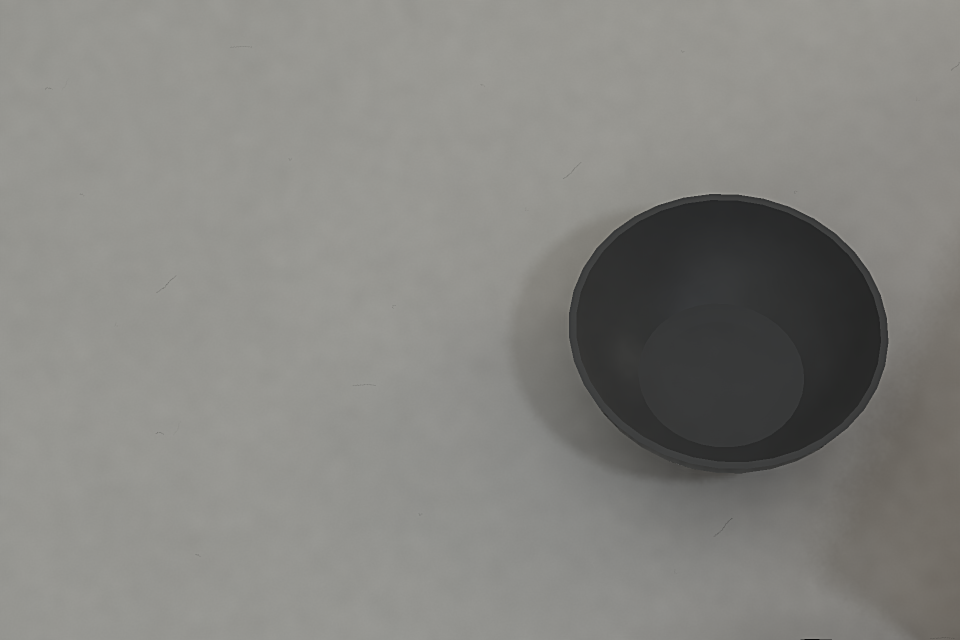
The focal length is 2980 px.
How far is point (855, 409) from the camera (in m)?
1.18
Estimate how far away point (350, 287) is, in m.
1.26
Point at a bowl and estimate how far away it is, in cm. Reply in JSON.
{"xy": [728, 332], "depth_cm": 124.7}
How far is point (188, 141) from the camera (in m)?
1.30
